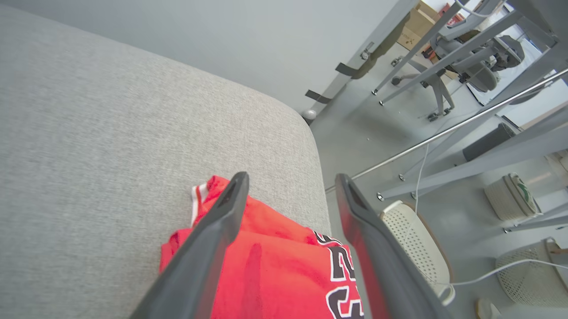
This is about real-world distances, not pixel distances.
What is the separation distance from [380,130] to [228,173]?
1.384 metres

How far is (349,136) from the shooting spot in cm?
121.4

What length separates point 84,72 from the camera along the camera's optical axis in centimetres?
22.2

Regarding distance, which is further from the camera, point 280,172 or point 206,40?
point 206,40

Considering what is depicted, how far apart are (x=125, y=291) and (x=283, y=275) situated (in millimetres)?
119

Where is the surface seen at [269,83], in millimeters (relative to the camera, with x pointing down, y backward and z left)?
(-182, -523, 31)

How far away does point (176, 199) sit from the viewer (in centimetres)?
20.2

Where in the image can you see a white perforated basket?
(417, 243)

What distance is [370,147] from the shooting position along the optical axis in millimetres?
1250

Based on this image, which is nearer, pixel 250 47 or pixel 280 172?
pixel 280 172

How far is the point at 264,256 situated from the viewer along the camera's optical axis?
18.7 cm

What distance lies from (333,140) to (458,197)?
37.06 inches

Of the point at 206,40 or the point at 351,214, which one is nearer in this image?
the point at 351,214

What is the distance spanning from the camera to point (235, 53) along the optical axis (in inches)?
18.14

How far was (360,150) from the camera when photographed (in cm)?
118.0

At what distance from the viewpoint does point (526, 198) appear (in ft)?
4.263

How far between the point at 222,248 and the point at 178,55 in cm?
50.7

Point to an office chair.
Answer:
[483,71]

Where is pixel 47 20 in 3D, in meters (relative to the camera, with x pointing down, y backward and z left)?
(-0.169, -0.245, 0.285)
